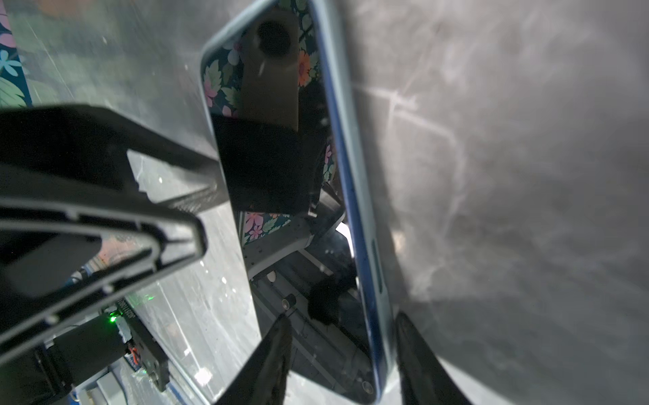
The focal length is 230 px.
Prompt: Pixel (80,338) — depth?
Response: 28.5 centimetres

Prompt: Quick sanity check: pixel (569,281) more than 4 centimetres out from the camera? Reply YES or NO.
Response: YES

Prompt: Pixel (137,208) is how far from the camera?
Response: 6.8 centimetres

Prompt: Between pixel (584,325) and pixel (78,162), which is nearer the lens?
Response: pixel (584,325)

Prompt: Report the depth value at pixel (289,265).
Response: 11.9 centimetres

